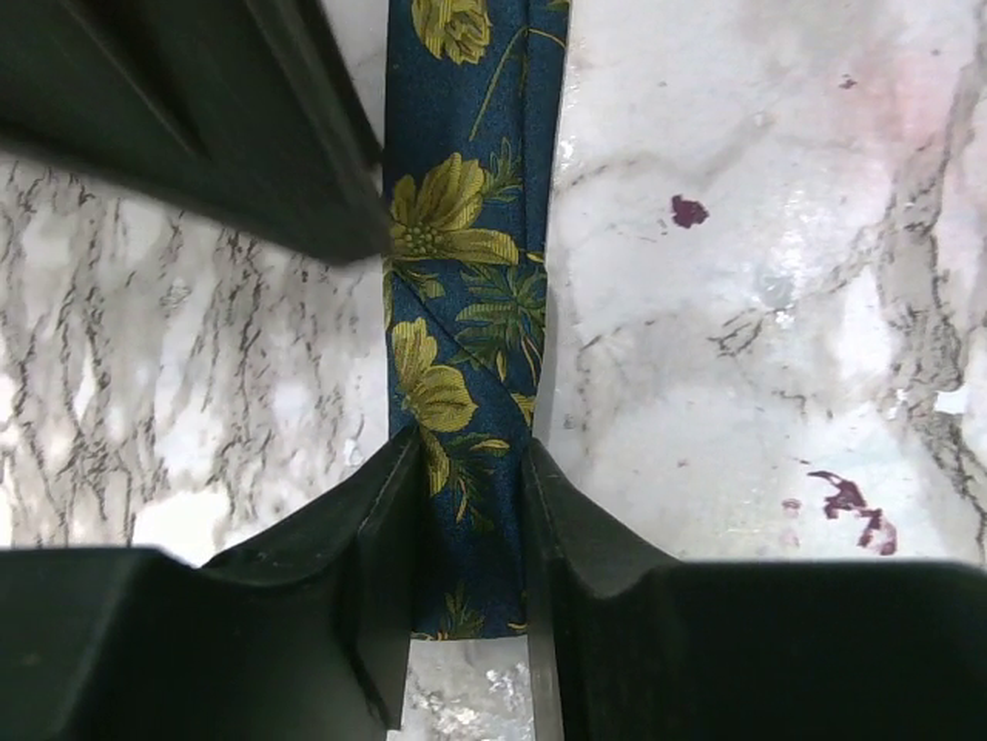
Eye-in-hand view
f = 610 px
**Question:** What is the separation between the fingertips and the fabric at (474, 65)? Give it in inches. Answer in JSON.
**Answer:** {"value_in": 3.8}

